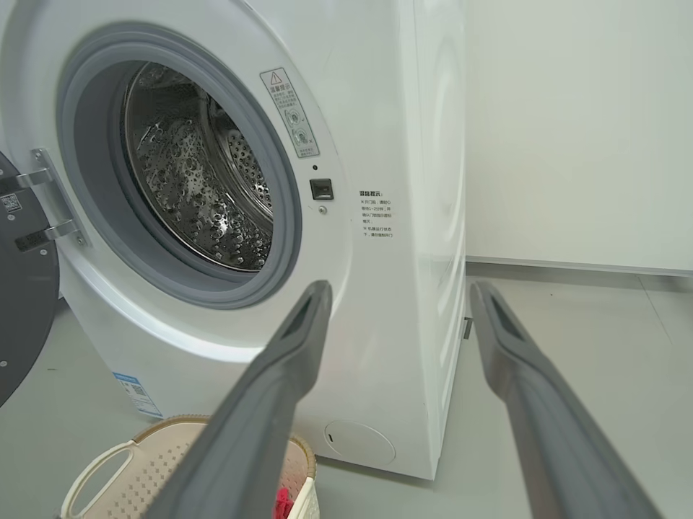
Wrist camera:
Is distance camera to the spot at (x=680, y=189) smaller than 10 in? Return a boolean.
false

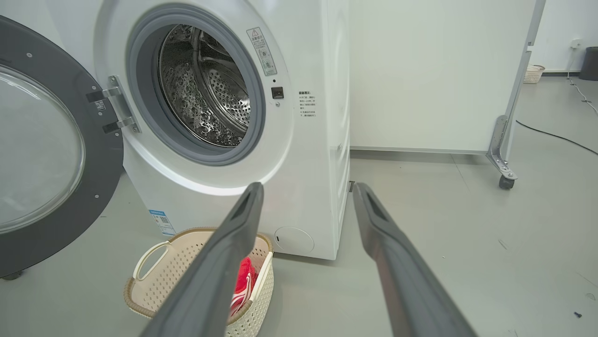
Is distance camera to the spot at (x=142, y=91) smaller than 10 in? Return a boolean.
false

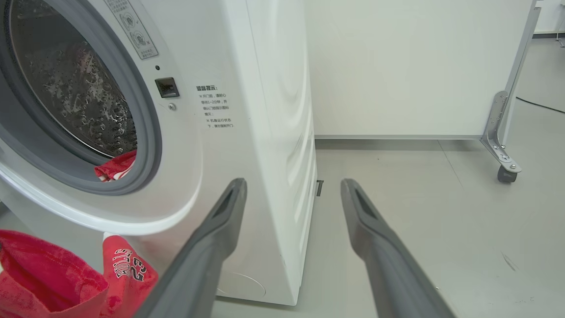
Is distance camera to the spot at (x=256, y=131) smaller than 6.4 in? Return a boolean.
false

